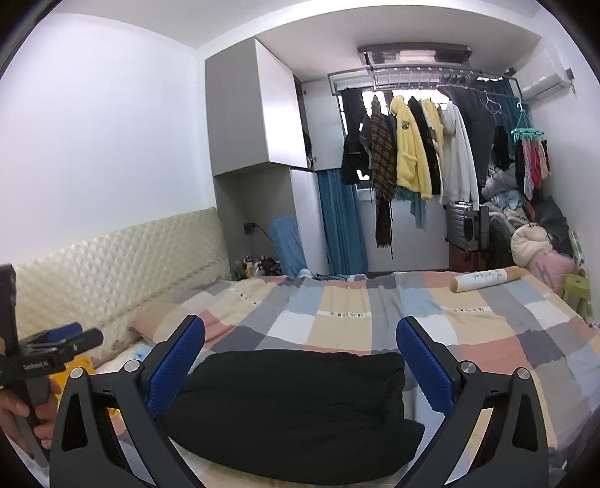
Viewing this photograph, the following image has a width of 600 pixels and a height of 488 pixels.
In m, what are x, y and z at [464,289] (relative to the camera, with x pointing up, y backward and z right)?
(-0.173, -0.808, 0.733)

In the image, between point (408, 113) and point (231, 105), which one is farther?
point (231, 105)

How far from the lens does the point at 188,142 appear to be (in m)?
1.354

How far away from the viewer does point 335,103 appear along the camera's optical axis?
202.9 centimetres

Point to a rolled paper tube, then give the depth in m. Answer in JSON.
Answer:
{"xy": [488, 280], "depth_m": 0.775}

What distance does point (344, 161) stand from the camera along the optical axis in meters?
1.919

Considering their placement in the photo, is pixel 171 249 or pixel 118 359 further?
pixel 171 249

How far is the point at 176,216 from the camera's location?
1180 mm

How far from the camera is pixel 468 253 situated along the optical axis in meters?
1.616

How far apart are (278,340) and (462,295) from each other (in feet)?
2.586

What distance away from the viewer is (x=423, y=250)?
7.501 ft

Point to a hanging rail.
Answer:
(425, 67)

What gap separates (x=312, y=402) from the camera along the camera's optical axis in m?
0.342

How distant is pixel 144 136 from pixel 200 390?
4.436 feet

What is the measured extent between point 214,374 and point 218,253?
1.130m

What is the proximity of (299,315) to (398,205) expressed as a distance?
183.1 cm

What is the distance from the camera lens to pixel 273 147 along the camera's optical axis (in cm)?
139.5

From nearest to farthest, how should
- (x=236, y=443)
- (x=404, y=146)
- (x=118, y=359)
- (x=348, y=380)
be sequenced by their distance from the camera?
(x=236, y=443) < (x=348, y=380) < (x=118, y=359) < (x=404, y=146)

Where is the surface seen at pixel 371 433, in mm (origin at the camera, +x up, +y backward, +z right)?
(-298, -271, 119)
